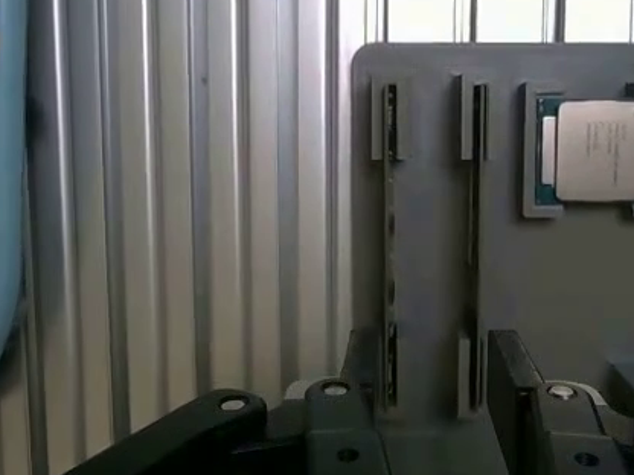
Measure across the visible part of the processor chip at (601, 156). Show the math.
Real size ≈ 4.2 cm
Edge pixels: (601, 202), (603, 101)
Size in the image = √((603 − 601)² + (202 − 101)²) = 101 px
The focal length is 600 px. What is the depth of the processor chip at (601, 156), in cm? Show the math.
Distance from the camera = focal length × real size ÷ size in the image = 600 × 4.2 ÷ 101 = 25.0 cm
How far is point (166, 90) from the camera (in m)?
0.27
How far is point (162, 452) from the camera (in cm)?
8.6
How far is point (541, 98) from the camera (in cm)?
25.2
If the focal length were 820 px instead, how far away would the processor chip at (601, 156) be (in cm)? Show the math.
Distance from the camera = focal length × real size ÷ size in the image = 820 × 4.2 ÷ 101 = 34.1 cm
